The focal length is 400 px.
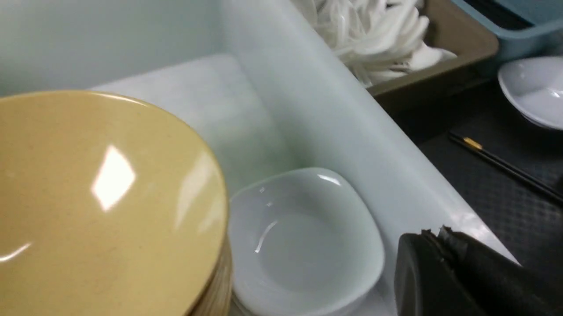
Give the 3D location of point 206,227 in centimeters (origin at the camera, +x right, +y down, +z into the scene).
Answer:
(-4.4, 3.8, 23.2)

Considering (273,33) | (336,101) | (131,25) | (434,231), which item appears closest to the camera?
(434,231)

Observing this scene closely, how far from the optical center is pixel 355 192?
0.325 meters

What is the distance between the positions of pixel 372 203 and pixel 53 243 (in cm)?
24.1

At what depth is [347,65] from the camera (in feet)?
1.491

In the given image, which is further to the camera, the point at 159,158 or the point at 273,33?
the point at 273,33

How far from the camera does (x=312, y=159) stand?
16.36 inches

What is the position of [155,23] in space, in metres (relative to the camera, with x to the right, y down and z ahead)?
(-0.169, -0.185, 0.529)

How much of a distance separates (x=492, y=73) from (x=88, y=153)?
0.508 meters

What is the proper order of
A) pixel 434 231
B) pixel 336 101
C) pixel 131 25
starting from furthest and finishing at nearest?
pixel 131 25
pixel 336 101
pixel 434 231

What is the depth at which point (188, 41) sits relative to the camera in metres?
0.566

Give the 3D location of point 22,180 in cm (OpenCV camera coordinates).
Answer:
(-19.0, 1.3, 29.1)

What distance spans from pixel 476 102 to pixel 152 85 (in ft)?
1.437

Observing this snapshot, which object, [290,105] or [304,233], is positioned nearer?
[304,233]

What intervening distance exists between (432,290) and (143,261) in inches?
8.92

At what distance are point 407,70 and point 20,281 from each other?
43.8cm

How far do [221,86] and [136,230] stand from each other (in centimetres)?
30.8

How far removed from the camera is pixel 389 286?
0.349 meters

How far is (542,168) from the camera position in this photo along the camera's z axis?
0.461 metres

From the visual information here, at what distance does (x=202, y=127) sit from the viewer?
500 millimetres

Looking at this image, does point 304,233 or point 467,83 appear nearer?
point 304,233

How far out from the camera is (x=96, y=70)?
21.48 inches

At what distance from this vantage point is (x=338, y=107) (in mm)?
325
